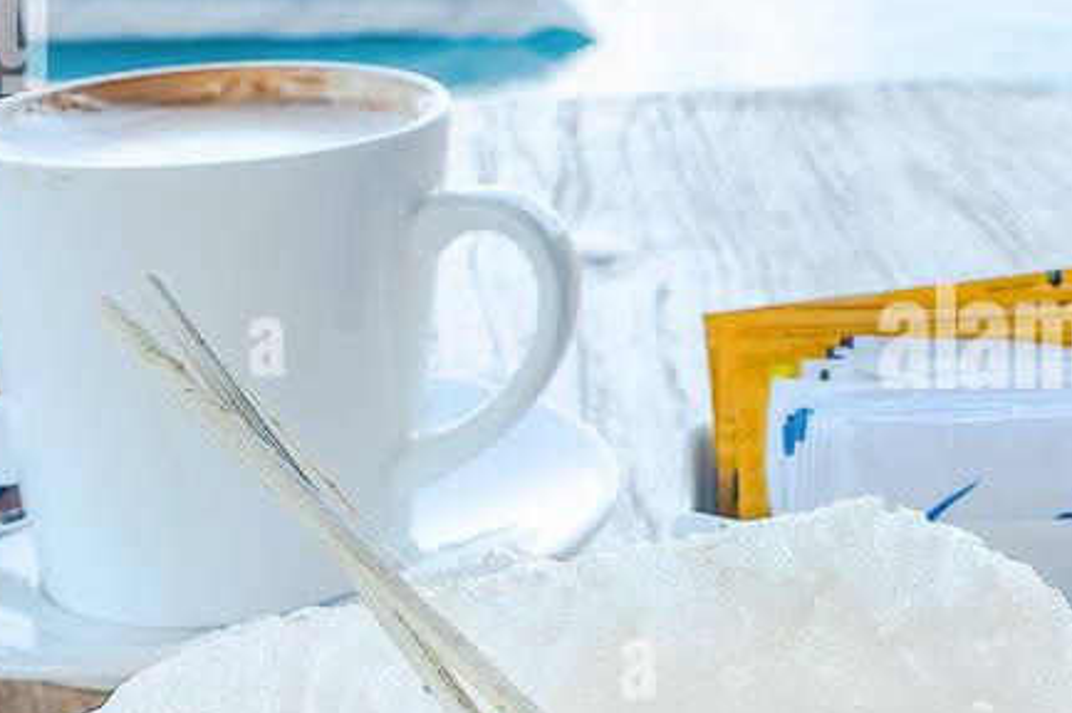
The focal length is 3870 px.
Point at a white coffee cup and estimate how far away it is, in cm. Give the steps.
Location: (263, 288)
Endpoints: (43, 583), (409, 75)
Apparent size = sqrt((409 - 43)^2 + (583 - 75)^2) = 626 px
True size ≈ 9.8 cm
Distance from the camera = focal length * true size / apparent size = 3870 * 9.8 / 626 = 60.6 cm
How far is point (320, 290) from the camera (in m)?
0.604
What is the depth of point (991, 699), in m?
0.471
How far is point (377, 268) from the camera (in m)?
0.616
